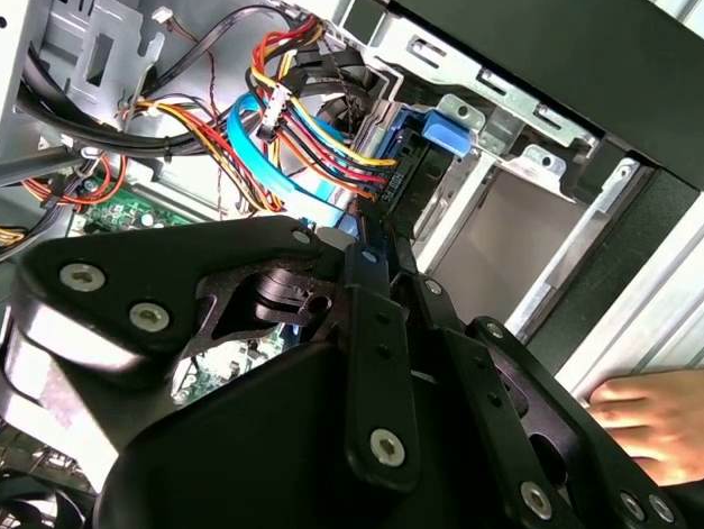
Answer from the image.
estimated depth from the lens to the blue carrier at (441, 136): 154 mm
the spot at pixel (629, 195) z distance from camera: 153 mm
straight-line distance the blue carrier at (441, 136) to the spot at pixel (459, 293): 148 mm
